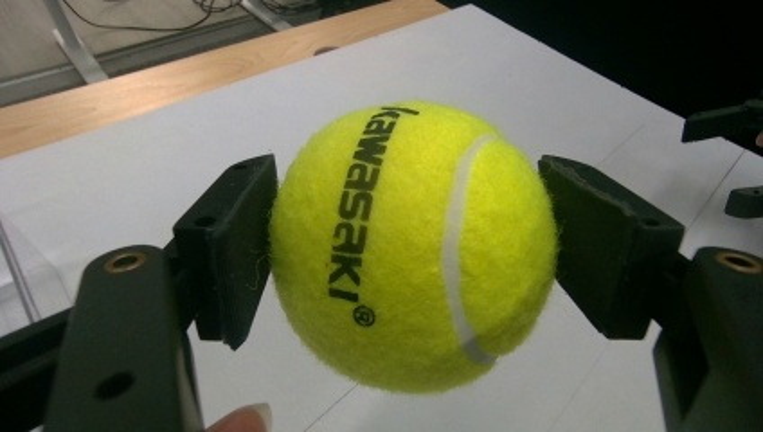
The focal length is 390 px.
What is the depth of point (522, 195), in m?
0.09
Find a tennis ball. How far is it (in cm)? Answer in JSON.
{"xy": [414, 243], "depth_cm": 7.6}
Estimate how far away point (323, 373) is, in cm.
22.7
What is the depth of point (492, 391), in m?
0.23
